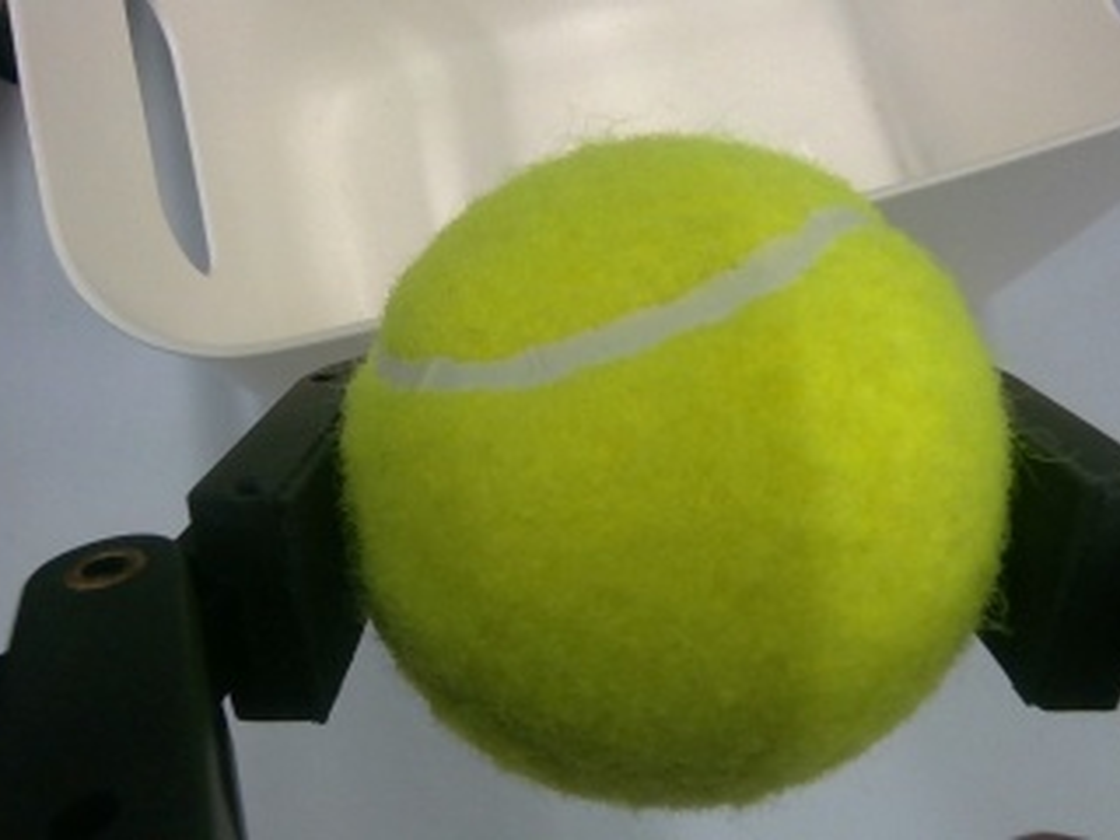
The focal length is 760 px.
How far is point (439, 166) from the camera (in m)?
0.29
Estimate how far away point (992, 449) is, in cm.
7.0
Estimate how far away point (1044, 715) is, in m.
0.25
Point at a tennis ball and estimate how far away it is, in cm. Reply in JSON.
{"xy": [673, 425], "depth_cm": 6.0}
